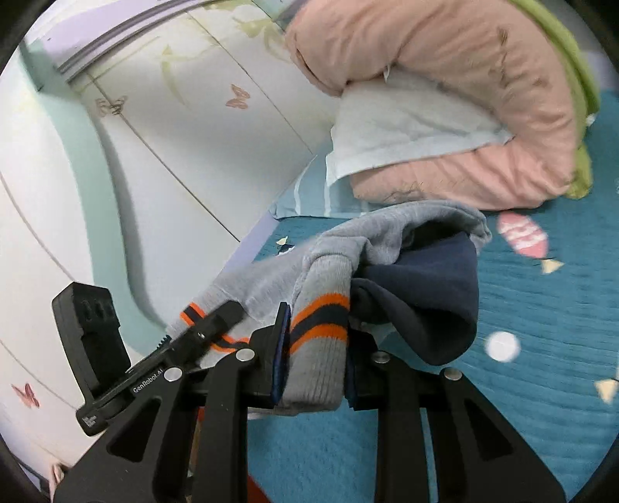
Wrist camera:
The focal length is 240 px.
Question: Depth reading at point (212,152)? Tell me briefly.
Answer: The camera is 58.7 cm from point (212,152).

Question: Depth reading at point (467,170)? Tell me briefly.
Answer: The camera is 27.9 cm from point (467,170).

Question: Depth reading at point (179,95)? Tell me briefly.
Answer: The camera is 49.7 cm from point (179,95).

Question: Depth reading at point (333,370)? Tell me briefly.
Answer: The camera is 7.0 cm from point (333,370).

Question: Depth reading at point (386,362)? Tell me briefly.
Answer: The camera is 6.8 cm from point (386,362).

